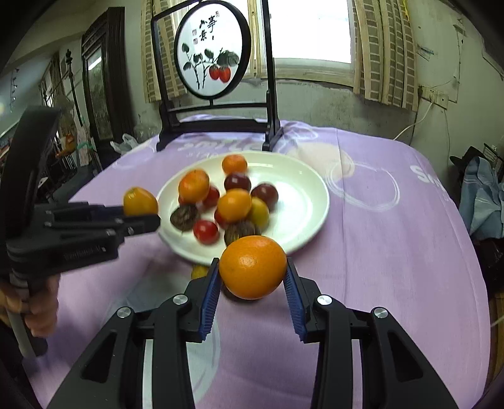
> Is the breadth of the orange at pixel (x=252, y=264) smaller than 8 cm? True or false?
true
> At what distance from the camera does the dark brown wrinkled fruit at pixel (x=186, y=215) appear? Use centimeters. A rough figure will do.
25 cm
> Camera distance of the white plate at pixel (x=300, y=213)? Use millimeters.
267 mm
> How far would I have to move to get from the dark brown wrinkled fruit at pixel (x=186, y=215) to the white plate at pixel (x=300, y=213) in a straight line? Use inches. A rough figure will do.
6 in
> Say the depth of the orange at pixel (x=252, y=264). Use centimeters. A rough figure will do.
10 cm
